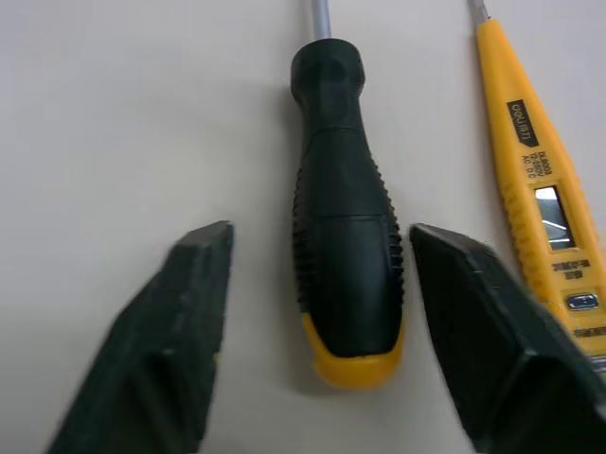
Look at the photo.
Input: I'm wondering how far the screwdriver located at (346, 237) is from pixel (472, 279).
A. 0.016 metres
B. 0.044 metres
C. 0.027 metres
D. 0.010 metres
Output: C. 0.027 metres
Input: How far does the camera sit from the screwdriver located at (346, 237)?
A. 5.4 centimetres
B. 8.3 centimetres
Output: B. 8.3 centimetres
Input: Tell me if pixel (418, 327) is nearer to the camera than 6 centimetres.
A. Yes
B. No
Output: B. No
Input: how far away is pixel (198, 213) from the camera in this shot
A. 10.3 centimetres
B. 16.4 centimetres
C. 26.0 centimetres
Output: A. 10.3 centimetres
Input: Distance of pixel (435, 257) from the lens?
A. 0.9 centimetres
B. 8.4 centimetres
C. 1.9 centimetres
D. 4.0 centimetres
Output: B. 8.4 centimetres
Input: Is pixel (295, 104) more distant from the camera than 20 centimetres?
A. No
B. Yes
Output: A. No
